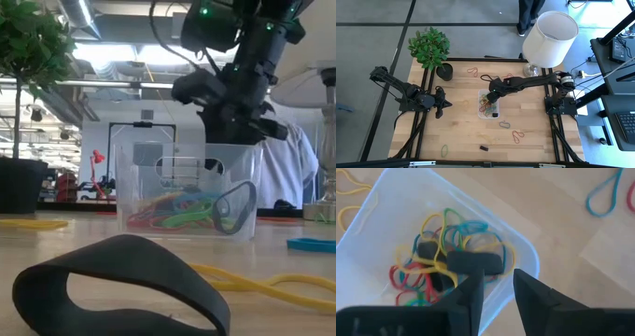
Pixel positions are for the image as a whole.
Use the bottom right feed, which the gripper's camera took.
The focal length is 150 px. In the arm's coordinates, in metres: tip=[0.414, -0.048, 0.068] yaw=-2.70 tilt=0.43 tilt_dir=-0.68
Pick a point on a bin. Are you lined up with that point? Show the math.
Bin: at (523, 256)
Spot straight below the gripper: (504, 270)
Error right in the image: about 0.020 m
Error up in the image: about 0.015 m
Image right, in the arm's axes = (cos(yaw), sin(yaw)) = (cos(-2.70), sin(-2.70)) = (-0.904, -0.427)
Image up, in the arm's axes = (-sin(yaw), cos(yaw)) = (0.427, -0.904)
Move = error right * image right + error up * image up = 0.020 * (-0.904, -0.427) + 0.015 * (0.427, -0.904) = (-0.012, -0.022) m
Goal = tip + move = (0.414, -0.048) + (-0.012, -0.022) = (0.402, -0.070) m
Distance to move = sqrt((-0.012)^2 + (-0.022)^2) = 0.025 m
Lined up (within 0.02 m)? 0.025 >= 0.02, so no
